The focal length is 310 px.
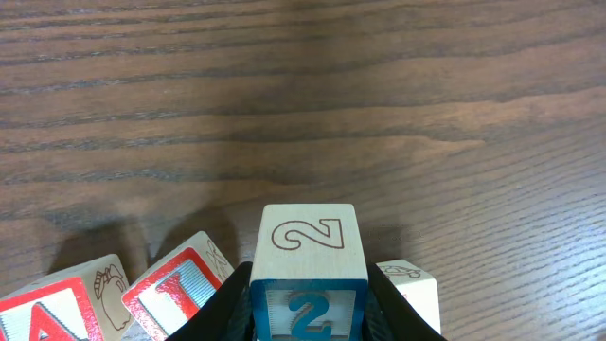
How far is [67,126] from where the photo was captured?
12.9cm

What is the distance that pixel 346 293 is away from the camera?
78 mm

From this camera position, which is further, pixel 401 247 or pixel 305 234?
pixel 401 247

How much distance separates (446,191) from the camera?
0.532 feet

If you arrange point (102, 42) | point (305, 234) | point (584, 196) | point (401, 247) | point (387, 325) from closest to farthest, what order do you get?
point (387, 325)
point (305, 234)
point (102, 42)
point (401, 247)
point (584, 196)

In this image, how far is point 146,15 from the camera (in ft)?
0.445

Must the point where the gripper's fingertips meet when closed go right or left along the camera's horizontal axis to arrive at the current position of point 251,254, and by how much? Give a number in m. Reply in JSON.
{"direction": "left", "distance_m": 0.024}

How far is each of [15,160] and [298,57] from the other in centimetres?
12.9

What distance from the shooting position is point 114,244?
132 millimetres

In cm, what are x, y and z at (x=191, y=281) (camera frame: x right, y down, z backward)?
(-4.0, 3.9, -10.8)

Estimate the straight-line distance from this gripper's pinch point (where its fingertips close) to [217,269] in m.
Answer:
0.036

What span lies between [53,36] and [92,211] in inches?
2.99

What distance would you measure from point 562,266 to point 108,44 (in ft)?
0.863

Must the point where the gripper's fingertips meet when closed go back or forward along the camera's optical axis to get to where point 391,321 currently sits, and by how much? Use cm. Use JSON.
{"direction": "back", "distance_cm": 3.5}

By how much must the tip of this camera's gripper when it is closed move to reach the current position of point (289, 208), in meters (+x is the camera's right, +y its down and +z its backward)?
(-0.004, -0.022, -0.003)

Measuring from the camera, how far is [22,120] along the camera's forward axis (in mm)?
126

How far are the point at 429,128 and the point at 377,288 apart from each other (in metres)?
0.111

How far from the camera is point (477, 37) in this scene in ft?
0.548

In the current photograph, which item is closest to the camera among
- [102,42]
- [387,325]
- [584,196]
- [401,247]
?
[387,325]

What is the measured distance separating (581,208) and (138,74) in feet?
0.816

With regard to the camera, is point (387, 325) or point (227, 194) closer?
point (387, 325)

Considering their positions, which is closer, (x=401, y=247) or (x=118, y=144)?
(x=118, y=144)

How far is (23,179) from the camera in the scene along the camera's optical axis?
0.414 feet

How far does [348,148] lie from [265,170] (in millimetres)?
42

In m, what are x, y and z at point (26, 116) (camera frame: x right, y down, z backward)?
(-0.116, -0.023, -0.127)

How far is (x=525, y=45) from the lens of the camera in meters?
0.173

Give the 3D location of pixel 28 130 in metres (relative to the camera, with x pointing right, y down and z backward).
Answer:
(-0.115, -0.017, -0.127)
